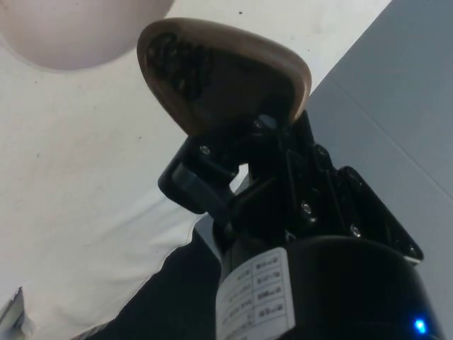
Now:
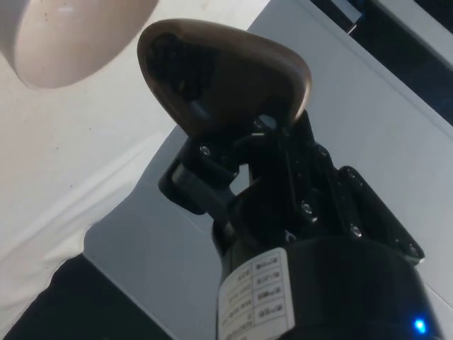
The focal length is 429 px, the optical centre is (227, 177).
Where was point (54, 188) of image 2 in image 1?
[146, 176]
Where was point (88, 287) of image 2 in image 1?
[205, 278]
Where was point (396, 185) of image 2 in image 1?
out of view
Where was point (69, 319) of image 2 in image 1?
[184, 304]
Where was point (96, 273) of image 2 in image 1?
[215, 265]
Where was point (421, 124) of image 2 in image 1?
out of view
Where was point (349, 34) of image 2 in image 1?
out of view
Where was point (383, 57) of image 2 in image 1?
out of view
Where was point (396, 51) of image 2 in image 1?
out of view
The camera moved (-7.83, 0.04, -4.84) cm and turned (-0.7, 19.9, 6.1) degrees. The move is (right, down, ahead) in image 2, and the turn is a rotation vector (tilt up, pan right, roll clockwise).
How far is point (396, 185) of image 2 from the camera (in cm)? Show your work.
In image 1: out of view, so can't triangulate
Depth ≈ 130.4 cm
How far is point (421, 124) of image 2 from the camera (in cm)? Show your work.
In image 1: out of view, so can't triangulate
Depth ≈ 126.9 cm
